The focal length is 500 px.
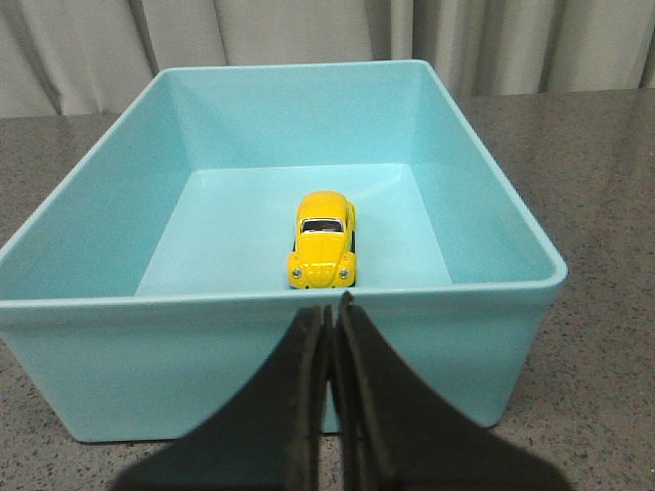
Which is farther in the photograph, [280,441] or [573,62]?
[573,62]

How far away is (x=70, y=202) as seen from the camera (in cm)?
27.1

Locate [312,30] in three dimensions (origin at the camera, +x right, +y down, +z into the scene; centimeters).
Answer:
(-1.9, -23.4, 61.2)

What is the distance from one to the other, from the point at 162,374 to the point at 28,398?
11.5cm

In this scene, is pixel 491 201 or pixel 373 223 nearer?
pixel 491 201

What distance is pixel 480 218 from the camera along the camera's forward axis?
28.8cm

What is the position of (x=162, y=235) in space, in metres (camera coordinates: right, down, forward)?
(-0.134, 0.010, 0.406)

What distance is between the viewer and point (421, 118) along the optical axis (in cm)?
44.5

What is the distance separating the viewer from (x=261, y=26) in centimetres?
61.7

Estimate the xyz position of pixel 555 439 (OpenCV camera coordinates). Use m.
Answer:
(0.112, 0.106, 0.249)

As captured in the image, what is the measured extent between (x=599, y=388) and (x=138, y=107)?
35.3 cm

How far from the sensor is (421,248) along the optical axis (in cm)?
38.1

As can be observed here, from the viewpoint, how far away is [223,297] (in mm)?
192

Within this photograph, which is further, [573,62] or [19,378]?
[573,62]

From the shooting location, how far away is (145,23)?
1.948 ft

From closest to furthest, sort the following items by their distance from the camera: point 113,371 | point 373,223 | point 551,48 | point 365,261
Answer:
point 113,371 → point 365,261 → point 373,223 → point 551,48

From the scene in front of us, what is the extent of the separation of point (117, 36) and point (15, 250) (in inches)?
17.64

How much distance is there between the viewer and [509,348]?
0.216 metres

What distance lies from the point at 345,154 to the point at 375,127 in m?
0.040

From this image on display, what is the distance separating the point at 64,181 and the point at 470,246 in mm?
233

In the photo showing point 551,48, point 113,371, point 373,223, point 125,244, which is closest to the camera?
point 113,371

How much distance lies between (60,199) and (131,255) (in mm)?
90

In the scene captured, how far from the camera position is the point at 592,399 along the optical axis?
10.49 inches
